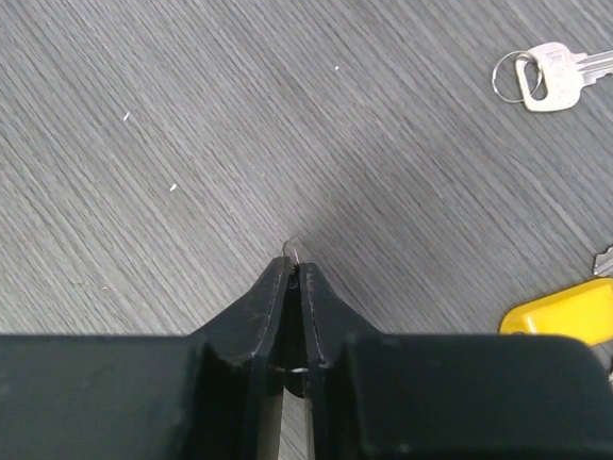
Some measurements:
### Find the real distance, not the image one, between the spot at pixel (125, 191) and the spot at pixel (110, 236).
I get 1.9 centimeters.

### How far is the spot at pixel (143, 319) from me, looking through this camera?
I'd estimate 16.5 centimeters.

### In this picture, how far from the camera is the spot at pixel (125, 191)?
16.4 centimeters from the camera.

